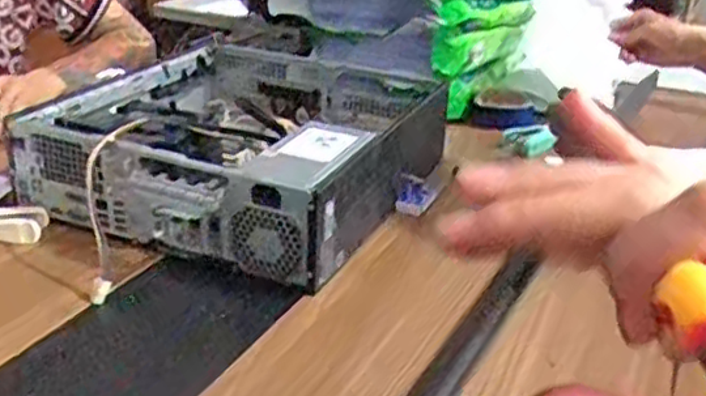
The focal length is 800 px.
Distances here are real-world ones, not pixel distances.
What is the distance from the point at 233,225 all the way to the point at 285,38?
735 mm

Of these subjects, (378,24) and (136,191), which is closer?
(136,191)

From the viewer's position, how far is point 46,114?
82.2 centimetres

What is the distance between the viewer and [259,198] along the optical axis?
0.69 m

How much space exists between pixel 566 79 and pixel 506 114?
0.983 ft

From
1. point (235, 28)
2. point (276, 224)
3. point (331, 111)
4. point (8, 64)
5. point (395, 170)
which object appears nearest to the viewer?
point (276, 224)

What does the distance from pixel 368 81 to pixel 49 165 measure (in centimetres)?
52.7

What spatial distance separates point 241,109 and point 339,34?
0.27 m

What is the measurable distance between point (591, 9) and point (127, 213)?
2.987 ft

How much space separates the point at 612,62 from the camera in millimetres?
1349

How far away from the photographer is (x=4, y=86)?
3.344 ft

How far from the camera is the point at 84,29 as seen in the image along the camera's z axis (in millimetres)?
1304

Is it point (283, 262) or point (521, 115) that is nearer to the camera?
point (283, 262)

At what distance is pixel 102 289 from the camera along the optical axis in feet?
2.20

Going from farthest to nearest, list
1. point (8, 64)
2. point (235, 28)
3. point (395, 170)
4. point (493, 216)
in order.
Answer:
point (235, 28) → point (8, 64) → point (395, 170) → point (493, 216)

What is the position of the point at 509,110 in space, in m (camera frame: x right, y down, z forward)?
(0.229, -0.128, 1.169)

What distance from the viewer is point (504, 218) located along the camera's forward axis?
20.3cm

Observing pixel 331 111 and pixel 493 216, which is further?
pixel 331 111

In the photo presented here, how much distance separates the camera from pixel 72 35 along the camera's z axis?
130.1 centimetres

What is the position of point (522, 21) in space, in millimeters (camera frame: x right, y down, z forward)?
(276, -288, 1302)

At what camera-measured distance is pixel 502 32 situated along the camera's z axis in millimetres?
1210

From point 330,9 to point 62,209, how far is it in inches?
21.98

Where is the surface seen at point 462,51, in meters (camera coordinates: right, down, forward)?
(0.155, -0.208, 1.131)
